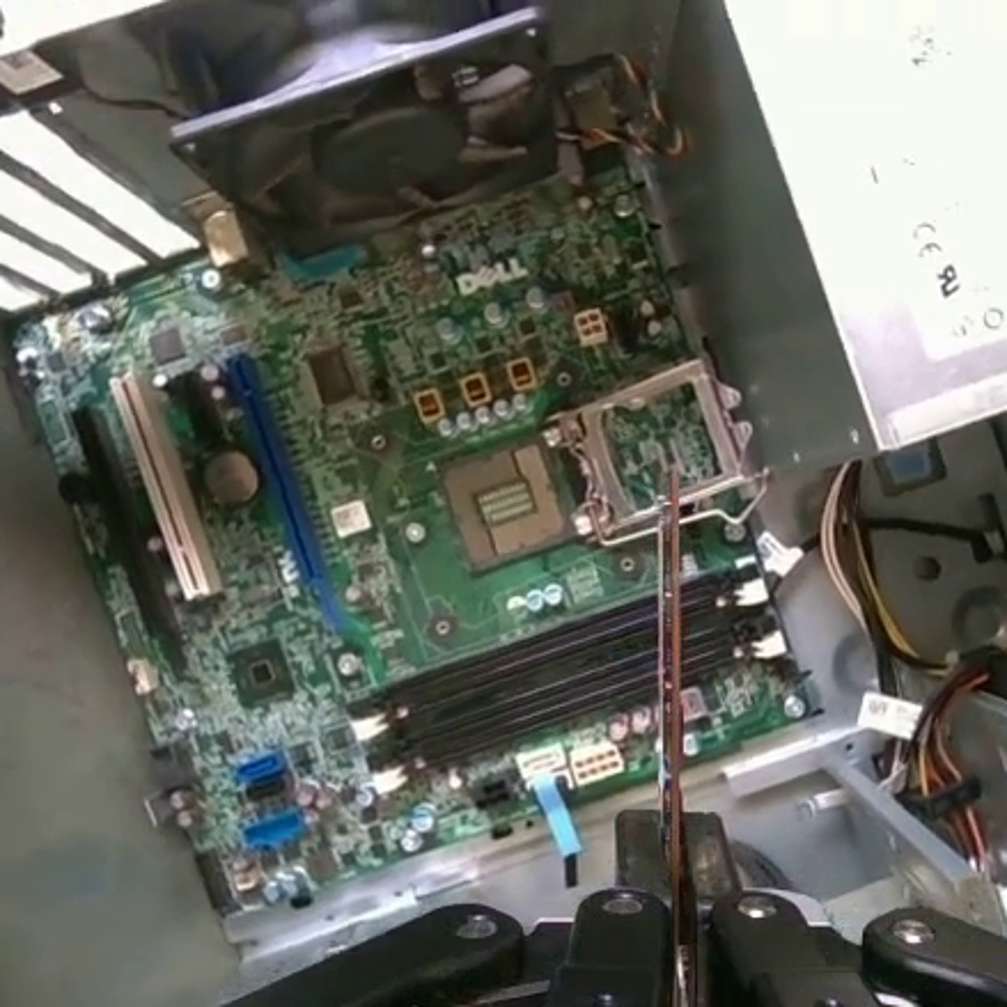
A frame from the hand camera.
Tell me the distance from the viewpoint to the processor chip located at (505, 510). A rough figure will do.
14 inches.
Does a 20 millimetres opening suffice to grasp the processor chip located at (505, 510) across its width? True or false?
False.
